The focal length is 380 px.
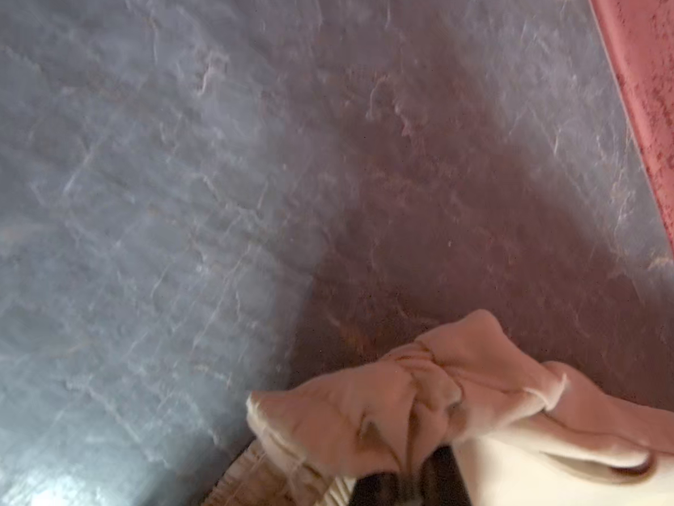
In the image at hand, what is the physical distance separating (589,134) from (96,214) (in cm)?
34.0

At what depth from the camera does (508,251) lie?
0.273 meters

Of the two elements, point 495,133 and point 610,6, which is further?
point 610,6

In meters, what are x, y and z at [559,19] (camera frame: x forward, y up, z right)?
(0.259, 0.170, 0.172)

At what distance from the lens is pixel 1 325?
18.6cm

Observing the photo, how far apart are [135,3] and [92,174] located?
0.073 m

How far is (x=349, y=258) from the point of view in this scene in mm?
231

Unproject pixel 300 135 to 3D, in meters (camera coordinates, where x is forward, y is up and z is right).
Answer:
(0.211, 0.060, -0.018)

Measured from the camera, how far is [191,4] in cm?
18.6

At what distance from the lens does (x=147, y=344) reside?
204 mm

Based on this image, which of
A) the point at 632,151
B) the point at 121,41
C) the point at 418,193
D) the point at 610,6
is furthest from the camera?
the point at 632,151

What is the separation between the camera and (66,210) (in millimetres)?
185

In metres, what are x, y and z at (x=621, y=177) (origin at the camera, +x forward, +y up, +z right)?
(0.308, 0.064, 0.263)

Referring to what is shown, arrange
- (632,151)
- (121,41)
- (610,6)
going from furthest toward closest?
1. (632,151)
2. (610,6)
3. (121,41)

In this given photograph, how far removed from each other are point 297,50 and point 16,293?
159 millimetres

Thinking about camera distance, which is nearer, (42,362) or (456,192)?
(42,362)

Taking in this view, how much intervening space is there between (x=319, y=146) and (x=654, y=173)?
34.5cm

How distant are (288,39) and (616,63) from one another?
0.951 ft

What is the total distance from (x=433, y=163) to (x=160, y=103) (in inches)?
5.98

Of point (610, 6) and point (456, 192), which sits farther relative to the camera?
point (610, 6)

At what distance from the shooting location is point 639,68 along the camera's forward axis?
292mm

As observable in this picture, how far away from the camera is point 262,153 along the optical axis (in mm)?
206

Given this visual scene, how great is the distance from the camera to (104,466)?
0.207 meters
